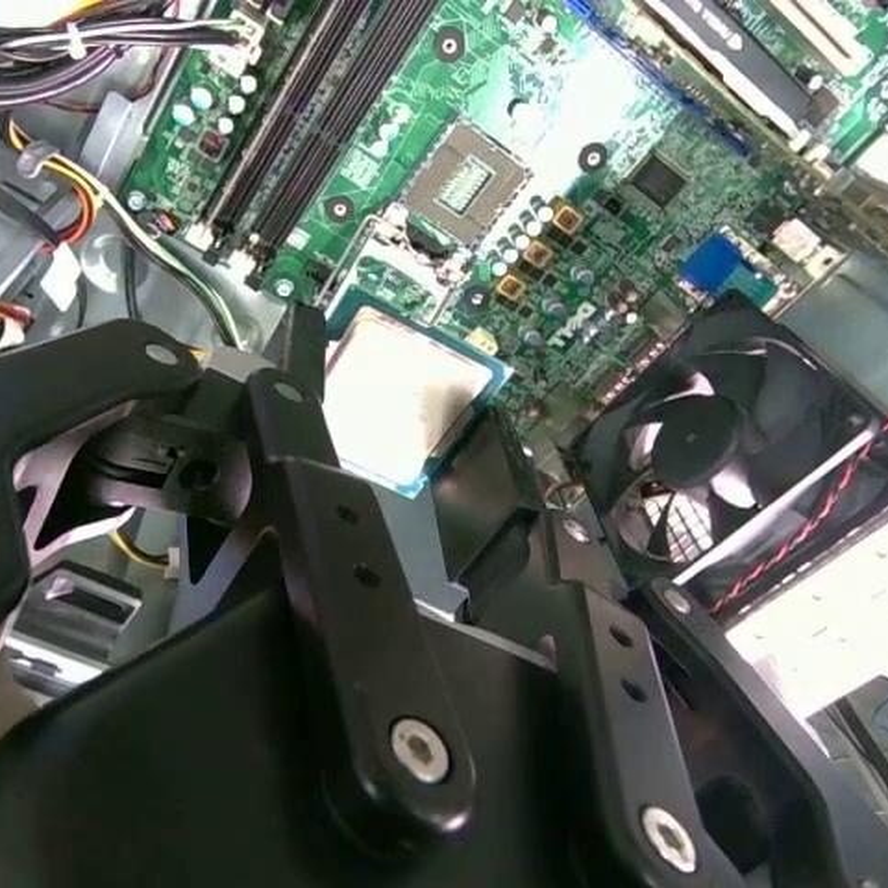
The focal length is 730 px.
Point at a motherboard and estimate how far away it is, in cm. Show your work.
Pixel: (542, 180)
Edge pixels: (171, 216), (816, 216)
Apparent span = 816 - 171 = 645 px
Actual span: about 26.6 cm
Distance = focal length * actual span / apparent span = 730 * 26.6 / 645 = 30.1 cm
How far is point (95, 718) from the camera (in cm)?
6.0
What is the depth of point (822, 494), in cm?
21.6
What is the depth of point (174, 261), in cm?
32.1
